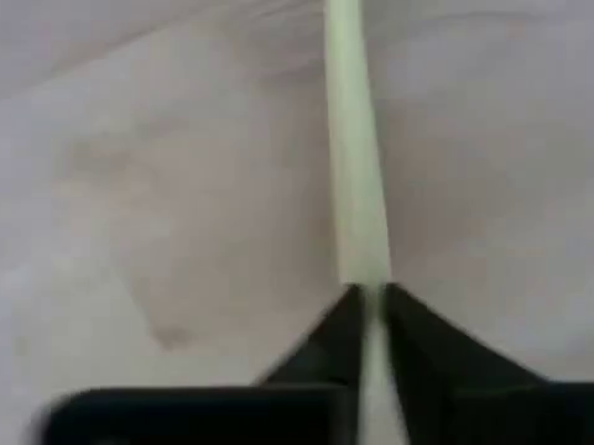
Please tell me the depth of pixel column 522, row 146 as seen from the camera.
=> 4.6 in
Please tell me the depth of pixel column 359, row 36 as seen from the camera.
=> 4.5 in
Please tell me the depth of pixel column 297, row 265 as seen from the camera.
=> 5.1 in
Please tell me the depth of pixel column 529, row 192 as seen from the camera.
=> 4.7 in
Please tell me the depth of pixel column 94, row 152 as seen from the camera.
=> 5.0 in
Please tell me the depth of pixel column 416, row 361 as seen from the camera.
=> 2.7 in
